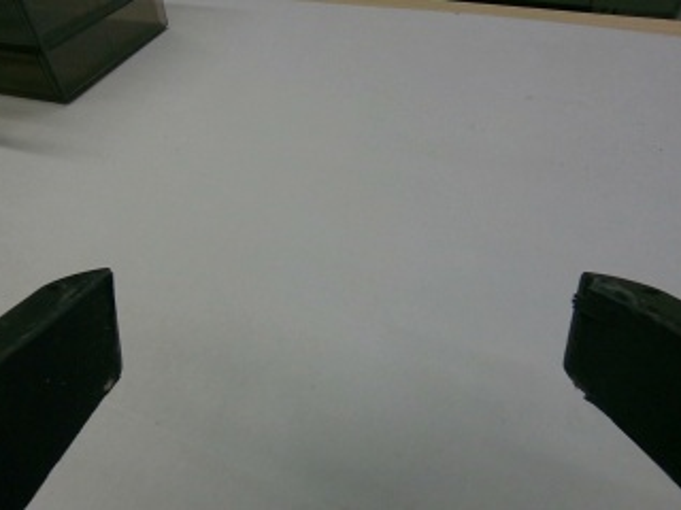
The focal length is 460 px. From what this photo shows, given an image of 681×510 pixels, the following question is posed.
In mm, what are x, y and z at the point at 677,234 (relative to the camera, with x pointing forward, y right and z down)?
(211, 144, -9)

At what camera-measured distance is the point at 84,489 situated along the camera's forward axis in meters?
0.132

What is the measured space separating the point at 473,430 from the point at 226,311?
0.318 feet

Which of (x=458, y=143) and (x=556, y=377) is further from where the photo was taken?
(x=458, y=143)

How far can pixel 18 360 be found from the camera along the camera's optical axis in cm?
5.9

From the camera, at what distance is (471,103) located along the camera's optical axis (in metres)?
0.288

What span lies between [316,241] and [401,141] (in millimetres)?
90

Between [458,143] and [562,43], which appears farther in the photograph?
[562,43]

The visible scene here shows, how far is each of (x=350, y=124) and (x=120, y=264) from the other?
0.151 metres

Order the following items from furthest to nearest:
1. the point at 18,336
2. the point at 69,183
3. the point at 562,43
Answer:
the point at 562,43 > the point at 69,183 > the point at 18,336

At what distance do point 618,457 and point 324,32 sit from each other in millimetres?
331

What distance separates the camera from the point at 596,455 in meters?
0.145

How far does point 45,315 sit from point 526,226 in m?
0.196

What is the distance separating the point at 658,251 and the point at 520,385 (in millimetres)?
96

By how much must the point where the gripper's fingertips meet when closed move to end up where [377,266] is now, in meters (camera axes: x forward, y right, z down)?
(0.083, 0.016, -0.002)

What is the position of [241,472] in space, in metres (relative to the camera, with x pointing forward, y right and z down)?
(0.138, -0.030, 0.066)

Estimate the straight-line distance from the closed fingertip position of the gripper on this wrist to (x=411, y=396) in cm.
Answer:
6.5

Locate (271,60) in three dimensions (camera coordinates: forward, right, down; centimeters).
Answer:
(32.9, -5.0, -14.0)

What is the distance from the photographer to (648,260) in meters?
0.201

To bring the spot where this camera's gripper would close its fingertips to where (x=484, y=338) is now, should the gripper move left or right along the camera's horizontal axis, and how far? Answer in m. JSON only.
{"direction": "right", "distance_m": 0.053}

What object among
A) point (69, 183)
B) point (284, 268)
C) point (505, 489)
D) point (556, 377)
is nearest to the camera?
point (505, 489)

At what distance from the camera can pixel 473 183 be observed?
23.4cm

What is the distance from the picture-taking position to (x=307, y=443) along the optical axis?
0.475 ft

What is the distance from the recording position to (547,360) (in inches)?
6.59

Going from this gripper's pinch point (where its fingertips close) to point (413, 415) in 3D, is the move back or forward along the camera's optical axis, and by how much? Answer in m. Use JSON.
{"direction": "forward", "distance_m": 0.039}

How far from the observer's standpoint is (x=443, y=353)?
0.551 ft
